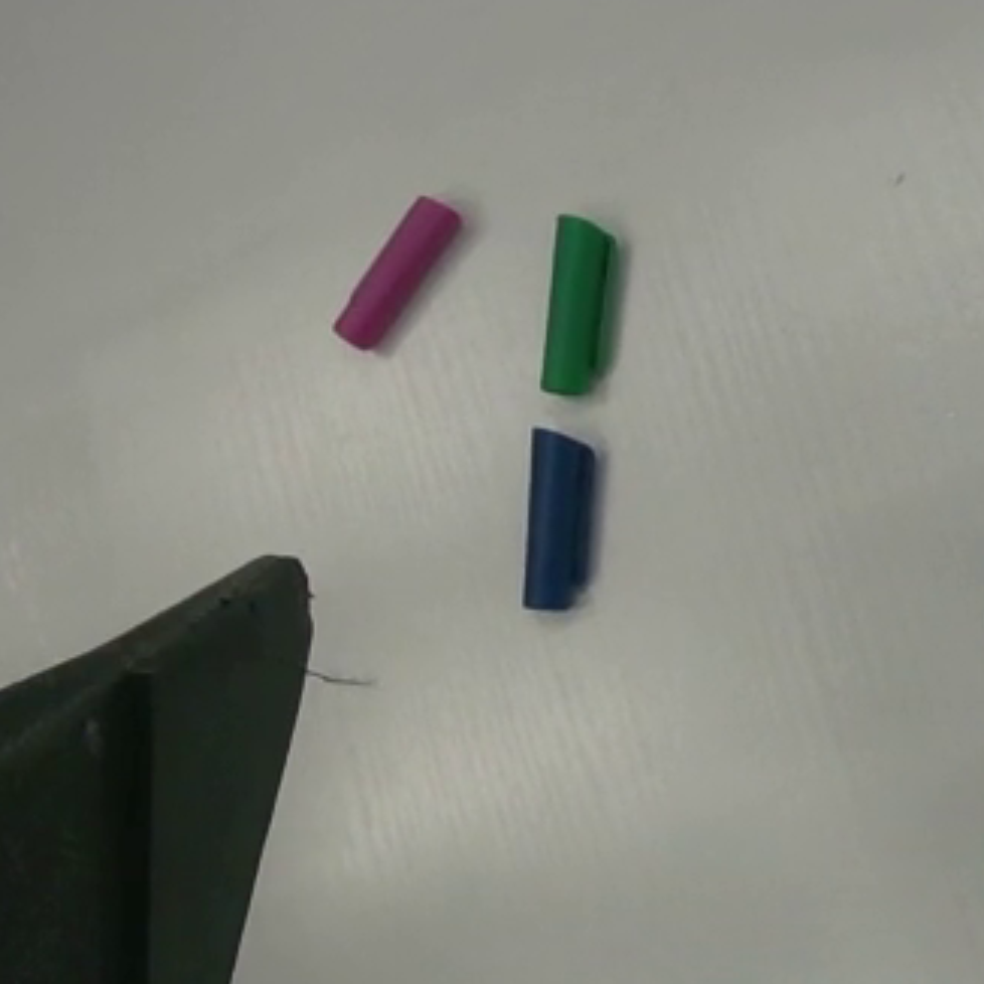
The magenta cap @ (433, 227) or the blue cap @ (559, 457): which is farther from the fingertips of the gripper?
The magenta cap.

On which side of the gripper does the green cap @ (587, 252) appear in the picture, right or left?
Left.

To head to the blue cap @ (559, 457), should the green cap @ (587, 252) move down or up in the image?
Down.

